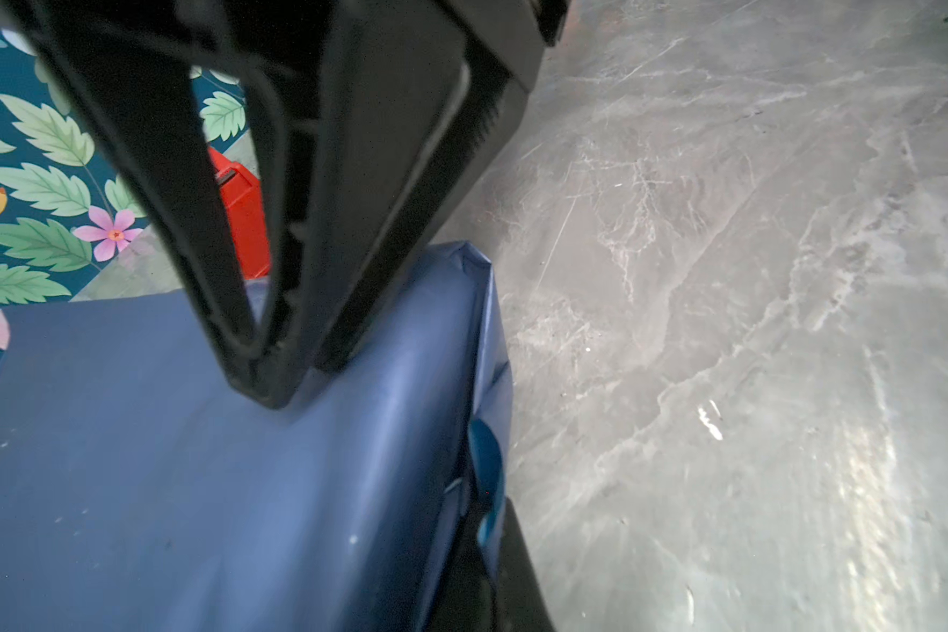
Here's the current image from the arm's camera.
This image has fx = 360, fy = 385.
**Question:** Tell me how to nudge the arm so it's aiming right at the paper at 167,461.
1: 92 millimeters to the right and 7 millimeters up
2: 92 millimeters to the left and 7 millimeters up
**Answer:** 2

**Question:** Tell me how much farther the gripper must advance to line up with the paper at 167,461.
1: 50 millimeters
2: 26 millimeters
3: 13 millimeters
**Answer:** 3

